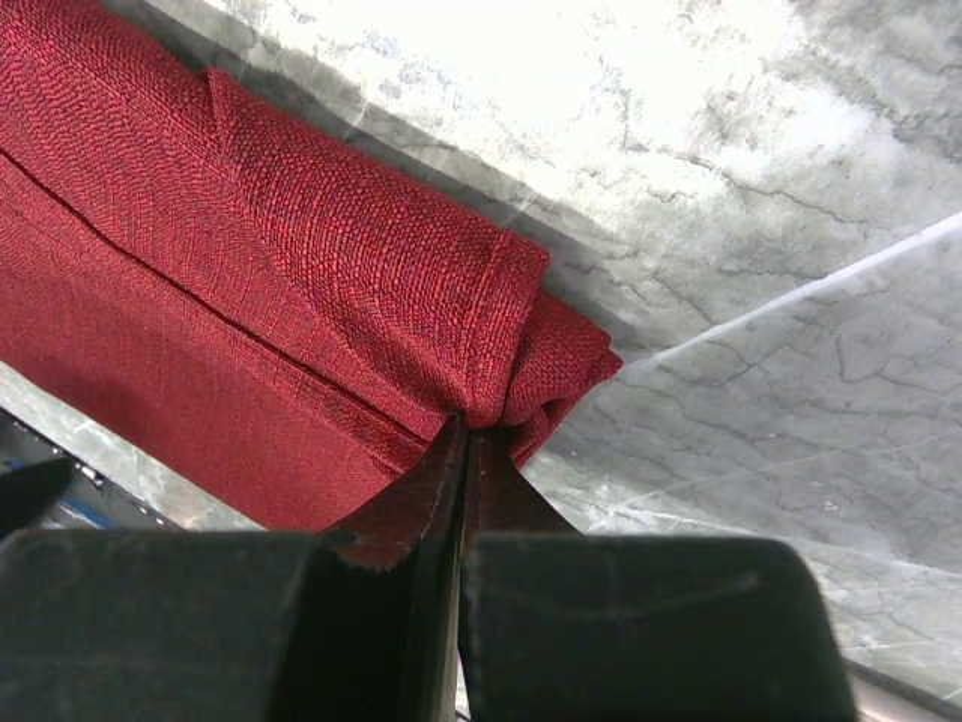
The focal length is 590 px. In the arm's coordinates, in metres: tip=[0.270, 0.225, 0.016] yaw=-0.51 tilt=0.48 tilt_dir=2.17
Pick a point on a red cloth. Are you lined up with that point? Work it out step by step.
Red cloth: at (262, 304)
Going straight down, the gripper lands at: (482, 414)
Error right in the image ≈ -0.051 m
Error up in the image ≈ 0.029 m
Image right, in the arm's axes = (cos(yaw), sin(yaw)) = (cos(-0.51), sin(-0.51)) = (0.873, -0.488)
Image up, in the arm's axes = (-sin(yaw), cos(yaw)) = (0.488, 0.873)
Move = error right · image right + error up · image up = -0.051 · (0.873, -0.488) + 0.029 · (0.488, 0.873) = (-0.030, 0.050) m
Goal = tip + move = (0.270, 0.225) + (-0.030, 0.050) = (0.240, 0.275) m
Length of the move = √((-0.030)² + 0.050²) = 0.058 m
Lined up (within 0.02 m)? 0.058 ≥ 0.02, so no
